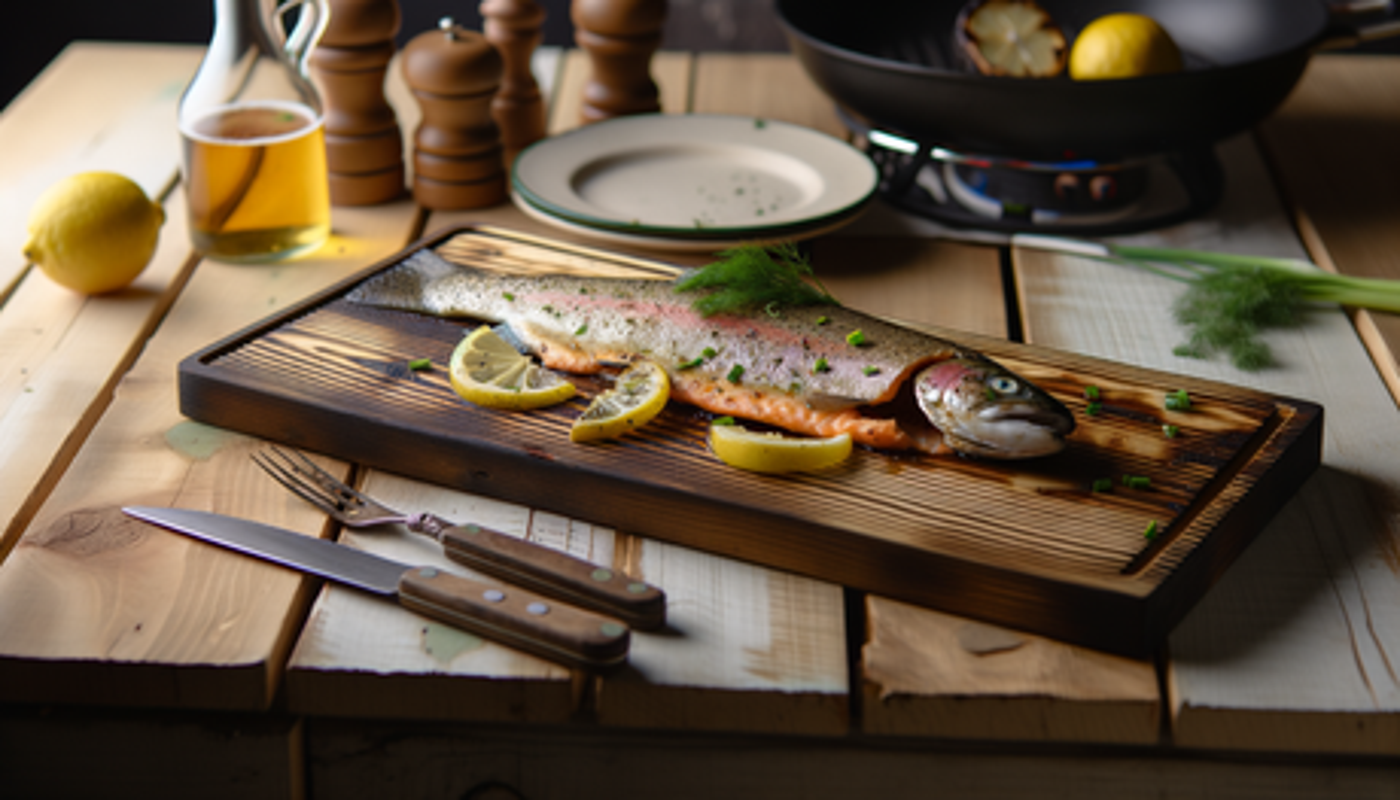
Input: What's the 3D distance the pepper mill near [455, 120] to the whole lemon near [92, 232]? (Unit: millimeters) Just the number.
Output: 231
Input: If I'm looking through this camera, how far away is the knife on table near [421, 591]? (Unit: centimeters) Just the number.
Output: 79.2
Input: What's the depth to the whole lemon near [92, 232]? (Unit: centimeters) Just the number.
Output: 102.6
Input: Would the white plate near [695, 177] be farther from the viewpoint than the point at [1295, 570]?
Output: Yes.
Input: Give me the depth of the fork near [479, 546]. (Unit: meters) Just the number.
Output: 0.810
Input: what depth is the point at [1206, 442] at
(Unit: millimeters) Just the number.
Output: 872
